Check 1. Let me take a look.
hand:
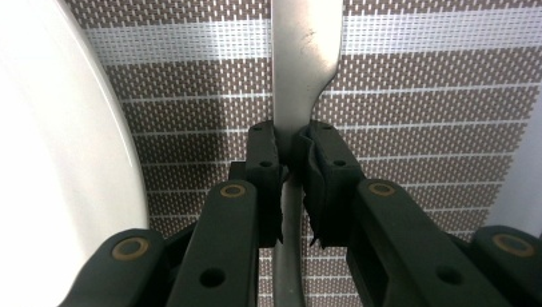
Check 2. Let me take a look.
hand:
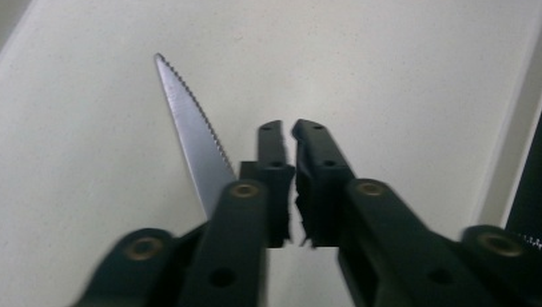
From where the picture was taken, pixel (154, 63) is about 0.138 meters away.
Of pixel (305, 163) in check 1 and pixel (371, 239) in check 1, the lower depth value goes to pixel (371, 239) in check 1.
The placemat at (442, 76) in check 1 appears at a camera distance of 0.096 meters.
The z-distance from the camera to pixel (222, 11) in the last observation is 0.145 meters.
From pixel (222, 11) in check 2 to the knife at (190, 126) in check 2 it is 0.061 meters.
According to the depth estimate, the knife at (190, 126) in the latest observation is 0.137 meters from the camera.
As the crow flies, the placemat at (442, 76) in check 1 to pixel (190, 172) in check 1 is 0.096 meters.
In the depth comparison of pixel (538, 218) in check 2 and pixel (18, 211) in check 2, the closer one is pixel (18, 211) in check 2.
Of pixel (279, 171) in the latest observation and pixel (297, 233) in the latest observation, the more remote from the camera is pixel (297, 233) in the latest observation.
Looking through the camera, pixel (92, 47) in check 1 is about 0.092 meters away.
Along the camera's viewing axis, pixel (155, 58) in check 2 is 0.138 meters out.
